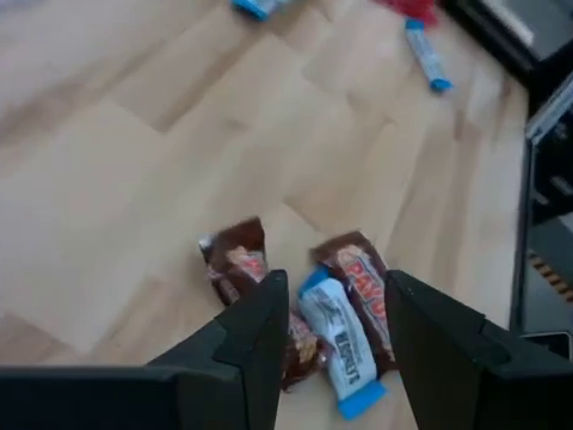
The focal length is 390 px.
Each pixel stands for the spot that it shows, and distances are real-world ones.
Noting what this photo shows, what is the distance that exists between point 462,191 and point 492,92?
0.670 ft

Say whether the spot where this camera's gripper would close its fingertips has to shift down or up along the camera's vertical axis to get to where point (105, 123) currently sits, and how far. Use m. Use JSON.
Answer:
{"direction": "up", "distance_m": 0.075}

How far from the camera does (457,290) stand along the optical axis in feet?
1.04

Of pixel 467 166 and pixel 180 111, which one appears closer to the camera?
pixel 180 111

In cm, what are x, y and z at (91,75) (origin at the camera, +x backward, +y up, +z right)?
(-24.5, 8.7, -12.1)

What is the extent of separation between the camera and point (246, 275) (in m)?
0.21

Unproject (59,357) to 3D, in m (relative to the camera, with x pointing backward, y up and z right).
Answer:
(-0.183, -0.067, -0.106)

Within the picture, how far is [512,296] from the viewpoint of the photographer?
34.6cm

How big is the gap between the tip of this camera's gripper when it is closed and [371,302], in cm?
14.9

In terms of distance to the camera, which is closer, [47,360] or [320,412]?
[47,360]

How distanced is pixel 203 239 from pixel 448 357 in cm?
18.7

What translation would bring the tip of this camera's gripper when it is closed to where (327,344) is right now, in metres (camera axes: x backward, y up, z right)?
(-0.120, -0.057, 0.010)

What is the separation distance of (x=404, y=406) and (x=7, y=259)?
0.24 meters

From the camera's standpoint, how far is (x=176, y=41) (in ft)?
0.94

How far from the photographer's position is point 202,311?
8.66 inches

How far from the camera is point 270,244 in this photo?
256mm

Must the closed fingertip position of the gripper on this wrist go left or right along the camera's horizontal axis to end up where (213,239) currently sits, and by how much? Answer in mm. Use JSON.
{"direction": "left", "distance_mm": 56}

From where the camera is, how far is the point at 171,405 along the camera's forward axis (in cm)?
3.6

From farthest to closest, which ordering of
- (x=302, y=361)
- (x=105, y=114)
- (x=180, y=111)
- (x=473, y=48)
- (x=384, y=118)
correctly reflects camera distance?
1. (x=473, y=48)
2. (x=384, y=118)
3. (x=180, y=111)
4. (x=105, y=114)
5. (x=302, y=361)

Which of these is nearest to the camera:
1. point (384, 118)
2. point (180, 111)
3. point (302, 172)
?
point (180, 111)

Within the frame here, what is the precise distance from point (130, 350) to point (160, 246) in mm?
57

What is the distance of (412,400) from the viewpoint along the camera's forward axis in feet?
0.28

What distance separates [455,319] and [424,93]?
39.0 cm

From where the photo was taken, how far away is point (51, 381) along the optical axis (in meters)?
0.04

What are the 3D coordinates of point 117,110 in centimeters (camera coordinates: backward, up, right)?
(-24.4, 6.5, -10.5)

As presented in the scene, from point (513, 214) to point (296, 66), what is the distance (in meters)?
0.28

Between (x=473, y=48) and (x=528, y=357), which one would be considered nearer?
(x=528, y=357)
